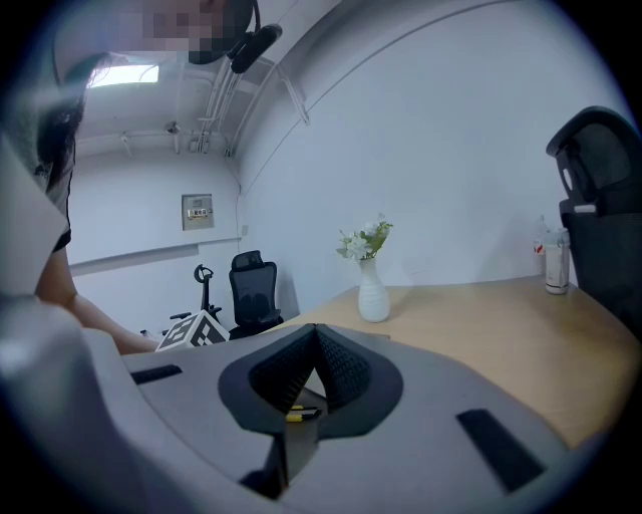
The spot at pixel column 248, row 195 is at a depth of 7 feet.
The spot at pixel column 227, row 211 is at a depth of 7 feet.
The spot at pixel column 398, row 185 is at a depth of 2 feet.
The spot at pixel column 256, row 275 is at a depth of 4 feet.
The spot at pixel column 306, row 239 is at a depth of 4 feet.
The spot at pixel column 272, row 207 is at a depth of 5 feet.
